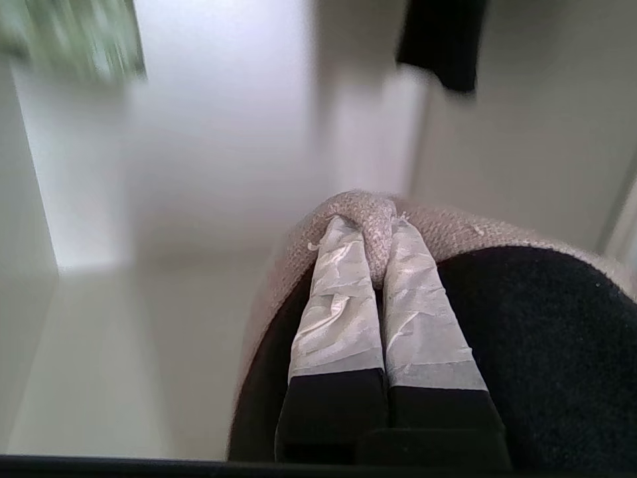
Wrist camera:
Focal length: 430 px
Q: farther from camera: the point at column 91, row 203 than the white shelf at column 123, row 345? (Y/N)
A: Y
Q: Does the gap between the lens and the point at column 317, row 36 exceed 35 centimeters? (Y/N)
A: Y
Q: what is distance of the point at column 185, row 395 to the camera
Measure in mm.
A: 567 millimeters
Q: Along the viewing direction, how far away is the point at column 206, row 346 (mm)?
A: 652 millimeters
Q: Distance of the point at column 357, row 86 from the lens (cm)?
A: 85.2 centimeters
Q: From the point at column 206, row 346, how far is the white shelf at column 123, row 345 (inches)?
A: 4.7 inches
